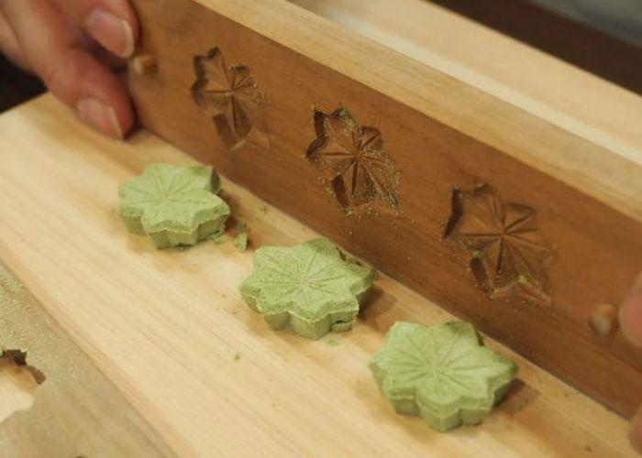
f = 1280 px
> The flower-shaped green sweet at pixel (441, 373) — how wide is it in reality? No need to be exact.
Approximately 34 mm
